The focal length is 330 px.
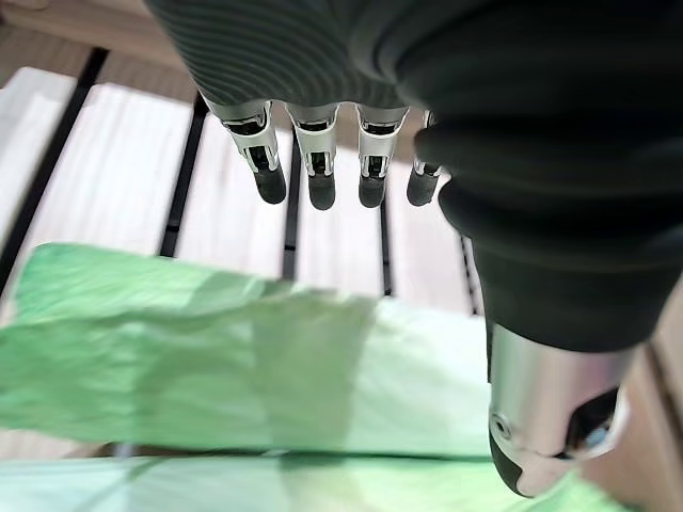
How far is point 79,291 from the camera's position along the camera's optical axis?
0.198 m

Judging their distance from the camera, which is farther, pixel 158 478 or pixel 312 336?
pixel 312 336

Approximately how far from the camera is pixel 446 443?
24.4 cm

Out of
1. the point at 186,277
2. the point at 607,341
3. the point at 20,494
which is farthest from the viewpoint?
the point at 186,277

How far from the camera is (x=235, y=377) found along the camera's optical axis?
214 millimetres

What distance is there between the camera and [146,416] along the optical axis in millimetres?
190

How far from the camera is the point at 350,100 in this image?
8.6 cm

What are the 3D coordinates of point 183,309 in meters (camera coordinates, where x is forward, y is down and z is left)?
(0.213, 0.022, 0.105)

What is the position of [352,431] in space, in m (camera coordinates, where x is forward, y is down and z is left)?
(0.226, 0.105, -0.003)

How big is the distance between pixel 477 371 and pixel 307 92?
25.7 cm

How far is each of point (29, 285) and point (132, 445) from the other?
0.108 m

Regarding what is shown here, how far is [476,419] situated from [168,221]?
271 millimetres

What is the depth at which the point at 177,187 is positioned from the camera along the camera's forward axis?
25.0 cm

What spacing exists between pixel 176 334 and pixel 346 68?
0.190m

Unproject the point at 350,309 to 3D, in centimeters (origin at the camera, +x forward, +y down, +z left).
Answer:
(25.8, 2.6, -0.1)

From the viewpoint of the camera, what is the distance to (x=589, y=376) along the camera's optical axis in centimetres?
6.6

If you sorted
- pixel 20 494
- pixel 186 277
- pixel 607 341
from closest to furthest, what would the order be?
1. pixel 607 341
2. pixel 20 494
3. pixel 186 277

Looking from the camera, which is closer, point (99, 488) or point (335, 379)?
point (99, 488)

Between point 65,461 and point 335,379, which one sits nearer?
point 65,461

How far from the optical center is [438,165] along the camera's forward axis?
2.63 inches

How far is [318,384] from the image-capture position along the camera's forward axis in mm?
230

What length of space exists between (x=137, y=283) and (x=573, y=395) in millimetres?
230

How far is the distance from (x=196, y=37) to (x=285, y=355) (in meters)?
0.191
